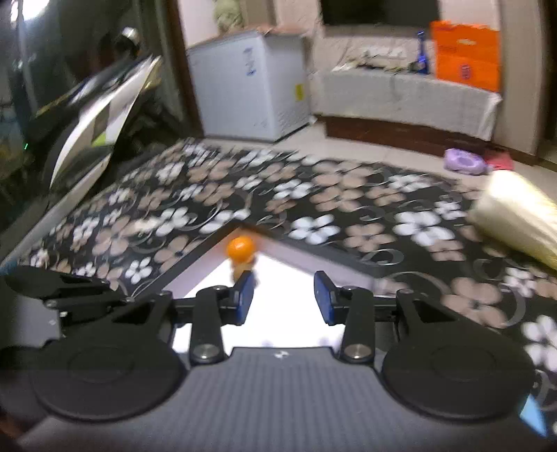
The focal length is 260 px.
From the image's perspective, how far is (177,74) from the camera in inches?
76.36

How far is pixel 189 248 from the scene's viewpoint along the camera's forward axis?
325 mm

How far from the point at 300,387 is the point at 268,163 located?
1.593 ft

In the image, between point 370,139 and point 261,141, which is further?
point 261,141

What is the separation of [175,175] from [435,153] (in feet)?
5.019

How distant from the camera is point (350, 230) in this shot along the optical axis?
316 millimetres

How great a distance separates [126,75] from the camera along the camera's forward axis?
89.2 centimetres

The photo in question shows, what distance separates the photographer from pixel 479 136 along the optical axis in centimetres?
117.0

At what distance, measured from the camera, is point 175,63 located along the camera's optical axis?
187.6 cm

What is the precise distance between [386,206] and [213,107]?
2.018 metres

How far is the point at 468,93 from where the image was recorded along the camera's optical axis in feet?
3.521

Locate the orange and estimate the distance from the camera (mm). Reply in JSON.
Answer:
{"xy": [241, 247], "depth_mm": 273}

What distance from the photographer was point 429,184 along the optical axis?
0.377 m

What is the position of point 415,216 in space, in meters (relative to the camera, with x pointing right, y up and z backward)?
(0.179, -0.003, -0.318)

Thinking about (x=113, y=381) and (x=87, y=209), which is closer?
(x=113, y=381)

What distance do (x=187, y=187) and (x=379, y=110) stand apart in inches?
56.86

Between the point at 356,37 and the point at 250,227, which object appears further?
the point at 356,37

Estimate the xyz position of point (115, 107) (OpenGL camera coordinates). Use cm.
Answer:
(-72.7, 46.4, -88.1)
